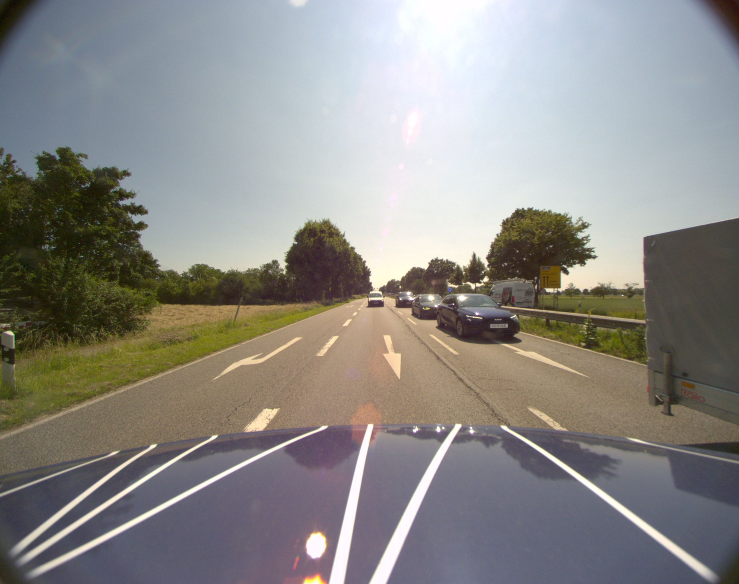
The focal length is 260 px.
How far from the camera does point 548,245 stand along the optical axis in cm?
2894

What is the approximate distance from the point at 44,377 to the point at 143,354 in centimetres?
232

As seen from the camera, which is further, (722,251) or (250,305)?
(250,305)

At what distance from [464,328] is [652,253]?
577cm

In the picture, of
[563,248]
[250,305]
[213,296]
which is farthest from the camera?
[213,296]

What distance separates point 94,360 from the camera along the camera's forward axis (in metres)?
6.75

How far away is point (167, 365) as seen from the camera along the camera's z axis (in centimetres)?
623

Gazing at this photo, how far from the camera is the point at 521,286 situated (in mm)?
21168

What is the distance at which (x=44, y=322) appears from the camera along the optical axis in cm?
1094

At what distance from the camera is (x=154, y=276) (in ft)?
59.2

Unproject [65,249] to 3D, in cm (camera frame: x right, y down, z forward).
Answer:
(-1724, -258, 1464)

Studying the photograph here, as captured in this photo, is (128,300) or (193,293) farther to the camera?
(193,293)

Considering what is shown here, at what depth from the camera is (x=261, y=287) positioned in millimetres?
61178

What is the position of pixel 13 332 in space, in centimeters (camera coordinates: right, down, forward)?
(-1384, 145, 1005)

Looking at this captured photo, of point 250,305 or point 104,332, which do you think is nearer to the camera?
point 104,332

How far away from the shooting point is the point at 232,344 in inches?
342

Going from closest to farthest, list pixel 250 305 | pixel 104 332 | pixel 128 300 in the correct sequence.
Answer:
pixel 104 332 < pixel 128 300 < pixel 250 305

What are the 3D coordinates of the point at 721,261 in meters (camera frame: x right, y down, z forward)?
(2.81, -0.27, 2.08)

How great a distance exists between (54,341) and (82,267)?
15.3 ft

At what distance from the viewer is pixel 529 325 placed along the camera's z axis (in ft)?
34.0

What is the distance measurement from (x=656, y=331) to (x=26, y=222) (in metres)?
23.1

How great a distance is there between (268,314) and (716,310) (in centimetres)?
1939

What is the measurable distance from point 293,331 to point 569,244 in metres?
30.7
